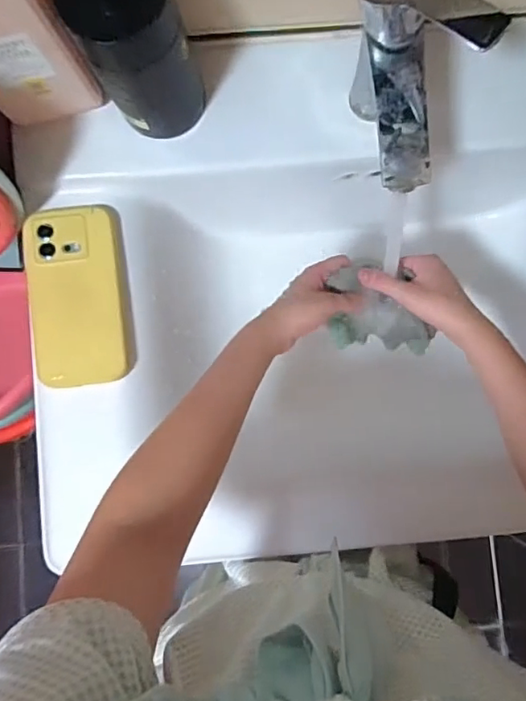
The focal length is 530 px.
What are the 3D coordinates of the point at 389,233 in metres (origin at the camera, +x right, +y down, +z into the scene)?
(0.120, -0.107, 0.485)

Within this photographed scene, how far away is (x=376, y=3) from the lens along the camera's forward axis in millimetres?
379

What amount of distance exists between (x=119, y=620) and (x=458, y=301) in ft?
1.20

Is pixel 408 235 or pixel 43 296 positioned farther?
pixel 408 235

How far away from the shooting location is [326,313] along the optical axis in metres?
0.50

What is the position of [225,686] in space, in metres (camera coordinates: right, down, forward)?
(-0.017, 0.170, 0.265)

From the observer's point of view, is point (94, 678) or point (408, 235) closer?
point (94, 678)

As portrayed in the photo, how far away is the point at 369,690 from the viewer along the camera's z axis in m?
0.24

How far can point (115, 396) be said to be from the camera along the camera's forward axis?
536 millimetres

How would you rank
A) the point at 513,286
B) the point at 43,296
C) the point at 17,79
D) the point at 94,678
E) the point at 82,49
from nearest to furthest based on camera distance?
the point at 94,678
the point at 82,49
the point at 17,79
the point at 43,296
the point at 513,286

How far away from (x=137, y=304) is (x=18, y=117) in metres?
0.20

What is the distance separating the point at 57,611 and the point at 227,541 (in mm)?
230

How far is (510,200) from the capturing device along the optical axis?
0.59 meters

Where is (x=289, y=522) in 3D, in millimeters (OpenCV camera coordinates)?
(29, 169, 511)

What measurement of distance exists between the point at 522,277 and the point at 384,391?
0.21 metres

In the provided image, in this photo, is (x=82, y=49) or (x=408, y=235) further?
(x=408, y=235)

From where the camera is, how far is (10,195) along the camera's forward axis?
50.4 centimetres

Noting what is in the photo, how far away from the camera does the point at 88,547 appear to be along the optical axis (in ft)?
1.08

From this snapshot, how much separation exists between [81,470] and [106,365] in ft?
0.35

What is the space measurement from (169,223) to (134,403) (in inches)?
7.96

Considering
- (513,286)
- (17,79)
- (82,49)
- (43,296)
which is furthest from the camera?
(513,286)

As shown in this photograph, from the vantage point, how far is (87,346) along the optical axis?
0.53 m

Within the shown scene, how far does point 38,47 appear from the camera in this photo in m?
0.43
